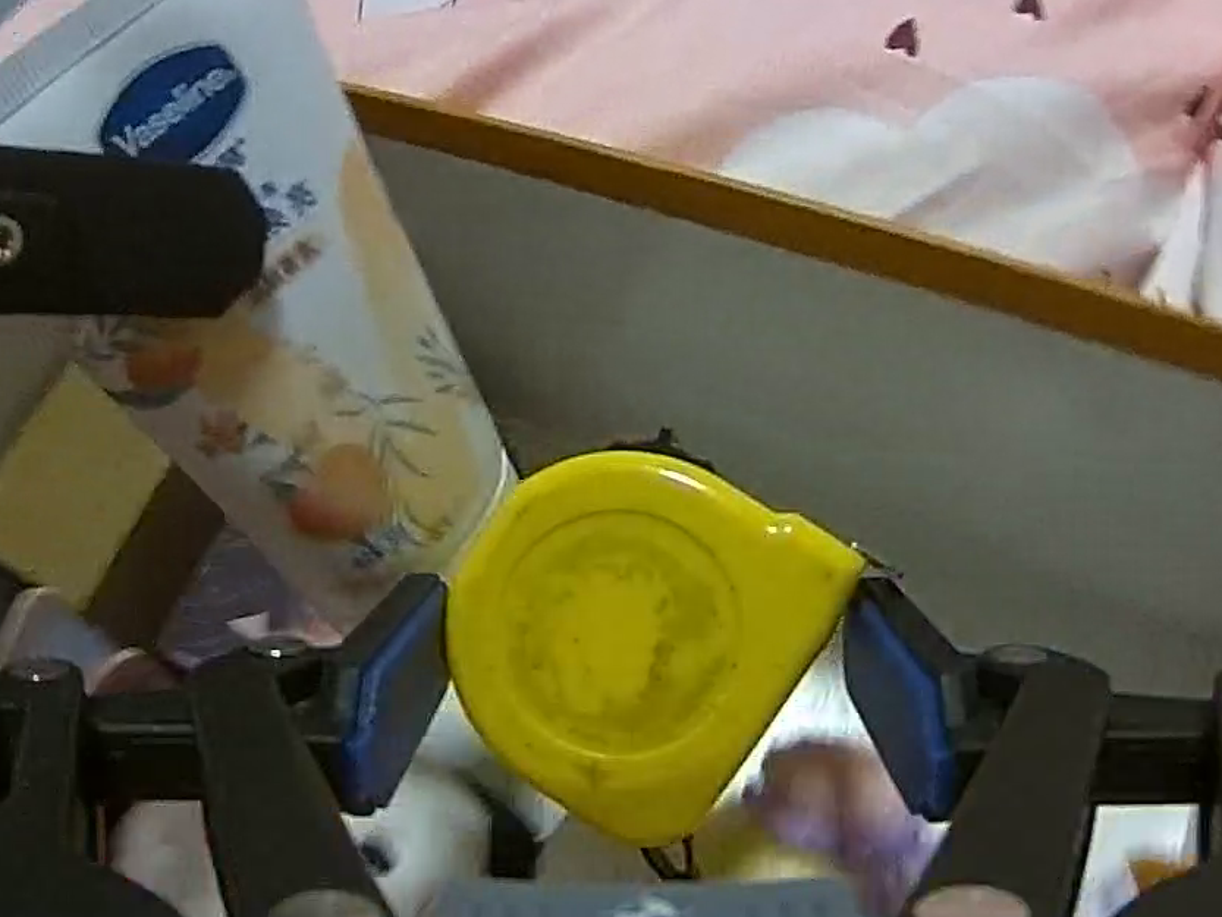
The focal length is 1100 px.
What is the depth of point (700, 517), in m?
0.135
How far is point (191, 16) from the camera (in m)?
0.124
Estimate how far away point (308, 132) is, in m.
0.139
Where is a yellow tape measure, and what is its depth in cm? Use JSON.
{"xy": [643, 644], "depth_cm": 13.4}
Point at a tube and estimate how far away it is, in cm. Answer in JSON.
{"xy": [261, 263], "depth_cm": 13.0}
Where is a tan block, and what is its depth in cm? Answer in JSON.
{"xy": [62, 489], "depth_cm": 22.0}
